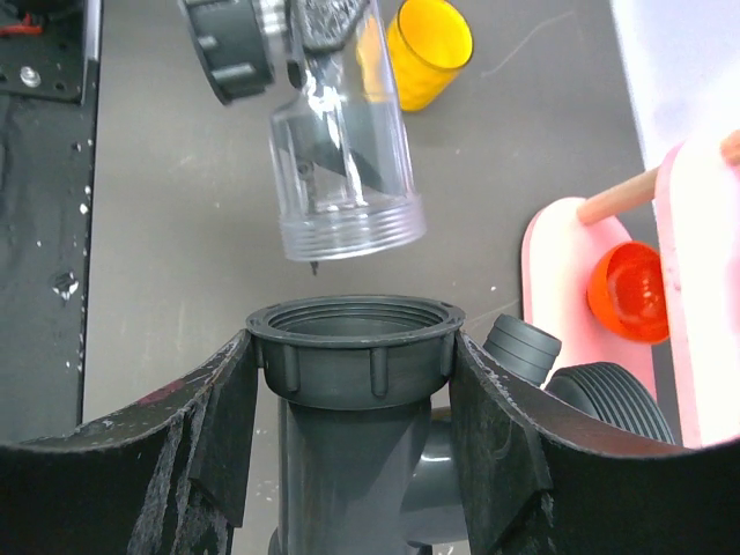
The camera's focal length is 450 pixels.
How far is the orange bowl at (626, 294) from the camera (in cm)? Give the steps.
Physical size: about 10.2 cm
Edges: (619, 245), (631, 339)
Size in the image = sqrt((631 - 619)^2 + (339 - 245)^2) = 95 px
Depth = focal length * physical size / size in the image = 450 * 10.2 / 95 = 48.3 cm
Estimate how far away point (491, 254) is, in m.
0.53
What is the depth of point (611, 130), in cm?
65.8
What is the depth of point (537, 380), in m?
0.14
